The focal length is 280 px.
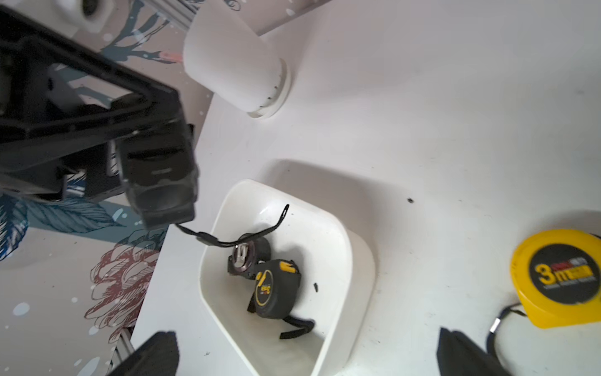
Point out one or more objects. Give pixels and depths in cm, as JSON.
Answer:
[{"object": "yellow tape measure", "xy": [571, 280], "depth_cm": 17.4}, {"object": "black tape measure", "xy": [159, 180], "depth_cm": 14.1}, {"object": "tall white cup", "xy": [233, 63], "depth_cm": 41.6}]

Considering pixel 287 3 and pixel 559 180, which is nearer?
pixel 559 180

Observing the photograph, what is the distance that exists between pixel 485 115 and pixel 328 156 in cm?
18.3

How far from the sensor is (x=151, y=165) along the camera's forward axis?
139 millimetres

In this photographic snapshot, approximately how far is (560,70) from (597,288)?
0.166 meters

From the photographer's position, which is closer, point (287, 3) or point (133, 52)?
point (287, 3)

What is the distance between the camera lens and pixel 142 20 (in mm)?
652

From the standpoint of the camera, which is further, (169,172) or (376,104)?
(376,104)

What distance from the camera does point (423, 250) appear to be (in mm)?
263

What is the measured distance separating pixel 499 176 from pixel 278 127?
33.4cm

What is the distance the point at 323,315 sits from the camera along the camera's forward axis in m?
0.315

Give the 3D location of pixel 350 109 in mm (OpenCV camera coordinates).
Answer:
(69, -100, 381)

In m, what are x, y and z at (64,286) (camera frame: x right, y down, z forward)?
(-0.505, 0.195, 0.611)

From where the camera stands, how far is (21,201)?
21.76 inches

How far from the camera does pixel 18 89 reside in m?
0.109

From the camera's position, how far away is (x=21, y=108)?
0.355 feet

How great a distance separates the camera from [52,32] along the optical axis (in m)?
0.115

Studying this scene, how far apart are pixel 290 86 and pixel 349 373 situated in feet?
1.341
